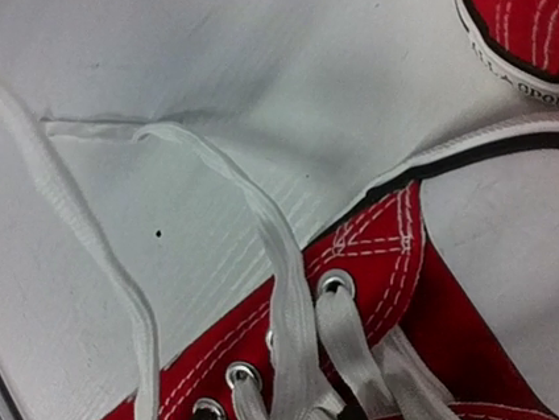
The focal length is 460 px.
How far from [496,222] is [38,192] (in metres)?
0.226

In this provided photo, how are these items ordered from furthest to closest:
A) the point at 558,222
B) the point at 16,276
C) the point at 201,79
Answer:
the point at 16,276 → the point at 201,79 → the point at 558,222

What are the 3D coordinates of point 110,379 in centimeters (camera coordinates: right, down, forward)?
(-8.1, 8.2, 19.8)

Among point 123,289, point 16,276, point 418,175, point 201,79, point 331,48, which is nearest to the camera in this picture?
point 418,175

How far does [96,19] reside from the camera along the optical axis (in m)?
0.204

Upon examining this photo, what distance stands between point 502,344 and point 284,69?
0.113 meters

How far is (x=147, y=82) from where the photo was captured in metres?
0.184

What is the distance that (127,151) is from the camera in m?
0.190

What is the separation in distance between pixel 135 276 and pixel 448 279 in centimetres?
14.1

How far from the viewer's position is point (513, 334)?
0.259 ft

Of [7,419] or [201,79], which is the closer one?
[201,79]

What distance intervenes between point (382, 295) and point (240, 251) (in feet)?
0.258

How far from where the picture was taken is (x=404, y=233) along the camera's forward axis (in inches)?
3.53

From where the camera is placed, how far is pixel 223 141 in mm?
164

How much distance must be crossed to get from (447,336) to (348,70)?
0.295 feet

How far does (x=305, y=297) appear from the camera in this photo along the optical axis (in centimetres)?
10.1

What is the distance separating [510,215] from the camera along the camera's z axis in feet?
0.254

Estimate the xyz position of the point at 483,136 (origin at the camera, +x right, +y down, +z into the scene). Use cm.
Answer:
(4.1, -1.5, 8.5)

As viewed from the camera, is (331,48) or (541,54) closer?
(541,54)

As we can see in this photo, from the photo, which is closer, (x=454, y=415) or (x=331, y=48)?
(x=454, y=415)

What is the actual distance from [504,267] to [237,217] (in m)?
0.101

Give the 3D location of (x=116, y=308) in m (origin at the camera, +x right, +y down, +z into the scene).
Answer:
(-0.073, 0.045, 0.194)

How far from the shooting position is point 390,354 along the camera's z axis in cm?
9.0
